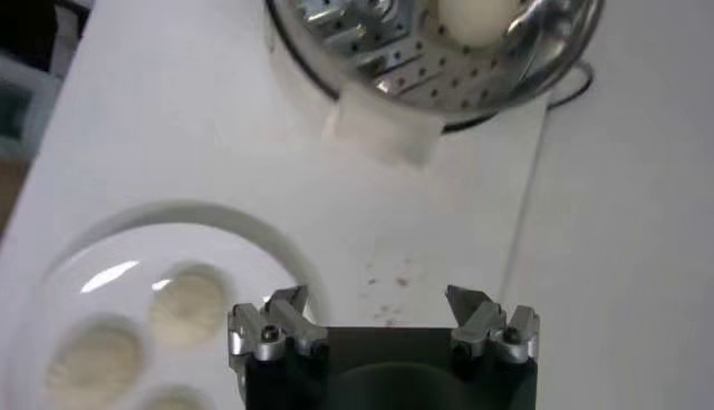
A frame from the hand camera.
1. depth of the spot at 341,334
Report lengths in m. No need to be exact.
about 0.16 meters
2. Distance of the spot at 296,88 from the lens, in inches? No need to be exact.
about 18 inches
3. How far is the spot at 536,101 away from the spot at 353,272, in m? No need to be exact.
about 0.37 meters
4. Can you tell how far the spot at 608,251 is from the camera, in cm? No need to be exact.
about 56 centimeters
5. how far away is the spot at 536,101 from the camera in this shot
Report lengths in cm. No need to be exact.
about 54 centimeters
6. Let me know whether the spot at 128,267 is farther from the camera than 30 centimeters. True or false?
true
